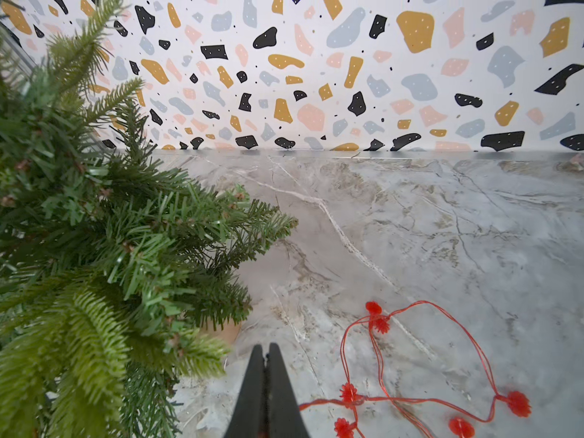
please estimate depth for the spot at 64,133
The camera is 0.107 m from the spot at 64,133.

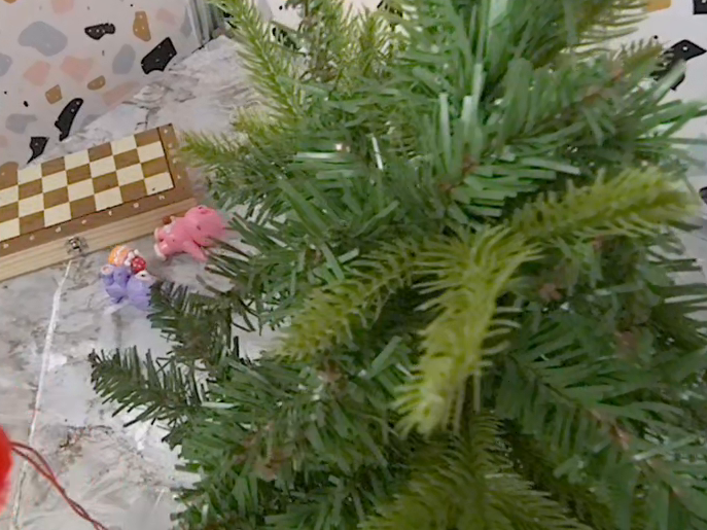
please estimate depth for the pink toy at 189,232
The camera is 0.608 m from the pink toy at 189,232.

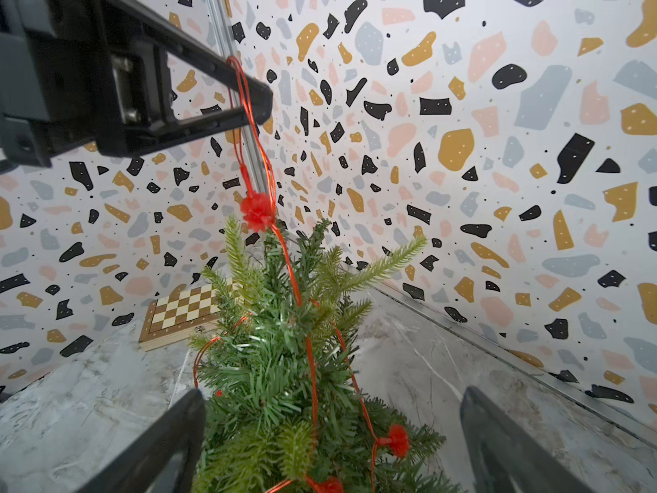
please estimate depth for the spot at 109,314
The camera is 0.708 m from the spot at 109,314.

